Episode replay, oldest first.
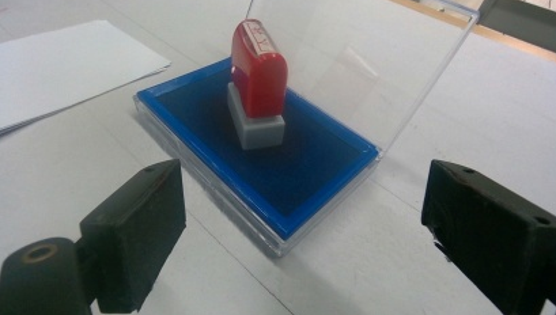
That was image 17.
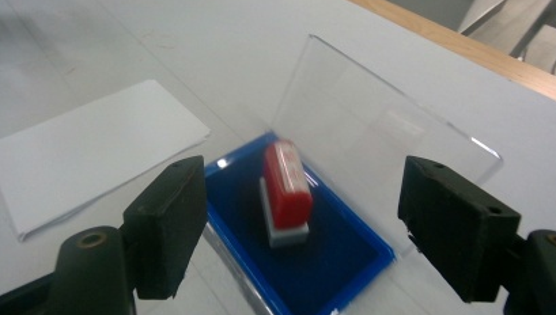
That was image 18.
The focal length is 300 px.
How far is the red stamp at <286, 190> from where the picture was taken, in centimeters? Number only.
15
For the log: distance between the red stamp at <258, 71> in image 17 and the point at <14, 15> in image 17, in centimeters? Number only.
28
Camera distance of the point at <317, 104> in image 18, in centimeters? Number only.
24
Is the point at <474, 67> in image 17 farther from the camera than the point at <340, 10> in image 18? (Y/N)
N
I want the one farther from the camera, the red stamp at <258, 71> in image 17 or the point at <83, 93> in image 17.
point at <83, 93> in image 17
